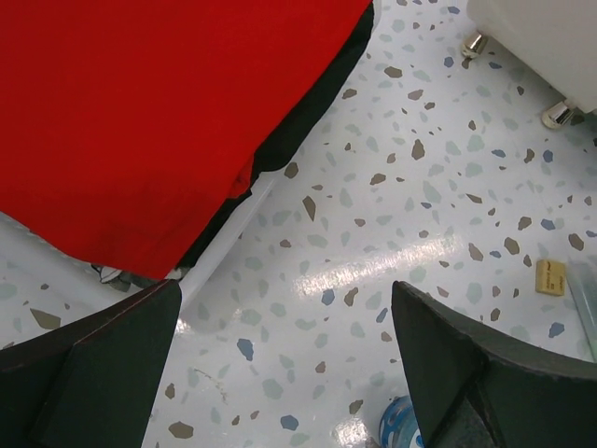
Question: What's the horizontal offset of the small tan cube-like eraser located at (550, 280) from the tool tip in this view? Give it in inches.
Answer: Right by 10 in

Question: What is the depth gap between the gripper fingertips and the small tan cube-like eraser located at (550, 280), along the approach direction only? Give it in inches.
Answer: Approximately 4 in

